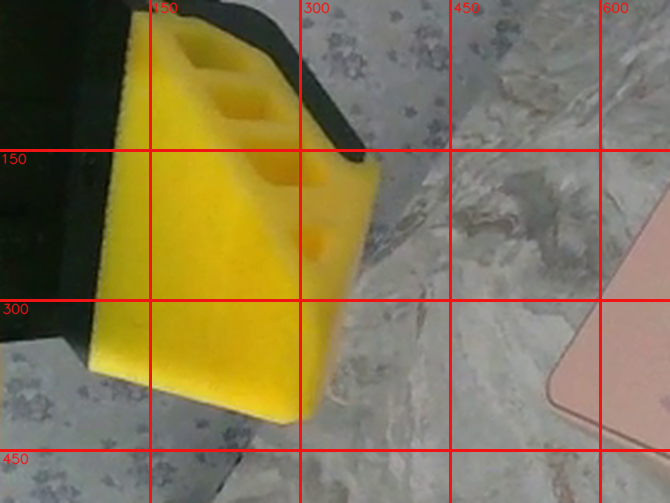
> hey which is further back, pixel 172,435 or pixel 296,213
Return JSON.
{"result": "pixel 172,435"}
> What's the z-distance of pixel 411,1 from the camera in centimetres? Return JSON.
{"result_cm": 86.7}
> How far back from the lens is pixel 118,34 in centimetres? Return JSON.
{"result_cm": 13.8}
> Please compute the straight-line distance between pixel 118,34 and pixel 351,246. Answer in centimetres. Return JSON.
{"result_cm": 5.3}
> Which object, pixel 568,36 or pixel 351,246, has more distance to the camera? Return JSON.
{"result": "pixel 568,36"}
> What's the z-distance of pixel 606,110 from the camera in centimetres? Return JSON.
{"result_cm": 66.1}
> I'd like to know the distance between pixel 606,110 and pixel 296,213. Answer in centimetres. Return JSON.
{"result_cm": 59.0}
